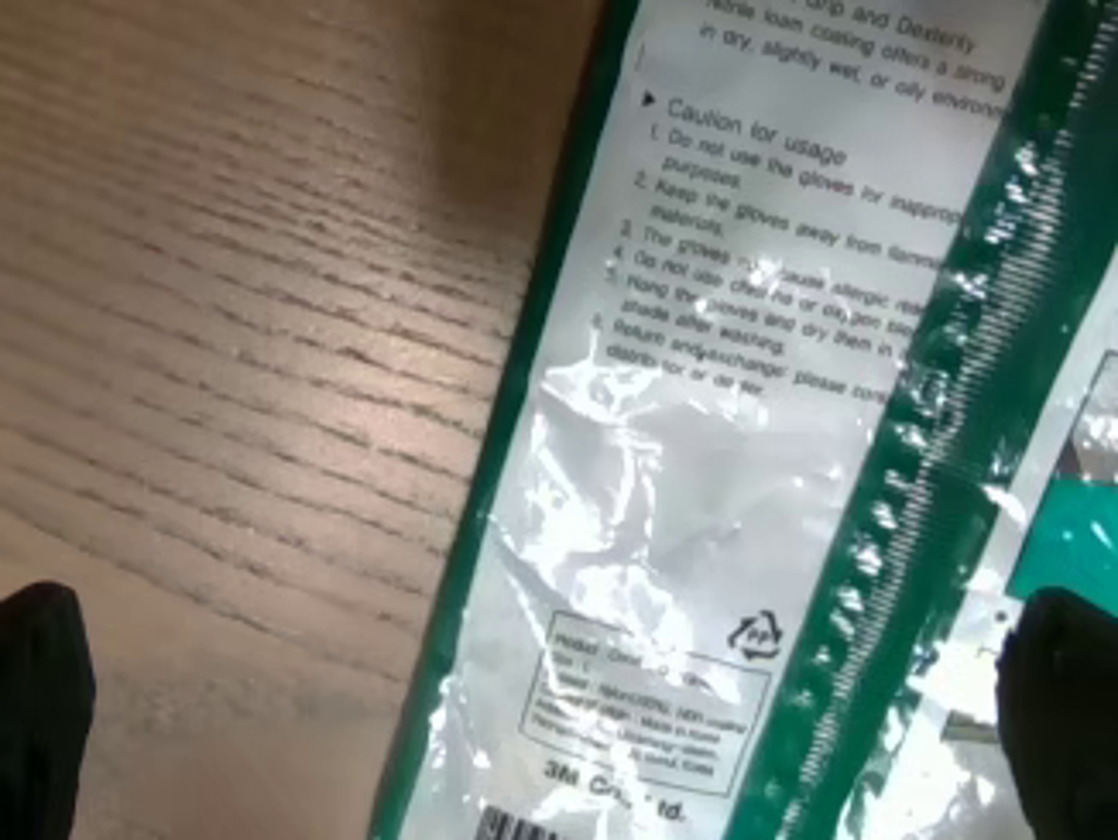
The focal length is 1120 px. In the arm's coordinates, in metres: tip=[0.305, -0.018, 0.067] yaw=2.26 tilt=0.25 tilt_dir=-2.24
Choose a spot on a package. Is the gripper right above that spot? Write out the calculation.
Package: pixel (1088, 169)
Where the gripper would land: (556, 393)
Offset right in the picture ≈ 0.068 m
Offset up in the picture ≈ 0.034 m
Picture right, in the arm's axes = (cos(yaw), sin(yaw)) = (cos(2.26), sin(2.26)) = (-0.636, 0.772)
Picture up, in the arm's axes = (-sin(yaw), cos(yaw)) = (-0.772, -0.636)
Move = offset right × picture right + offset up × picture up = 0.068 × (-0.636, 0.772) + 0.034 × (-0.772, -0.636) = (-0.069, 0.031) m
New position = tip + move = (0.305, -0.018) + (-0.069, 0.031) = (0.236, 0.013) m
Length of the move = √((-0.069)² + 0.031²) = 0.076 m
Lined up (within 0.02 m)? 0.076 ≥ 0.02, so no
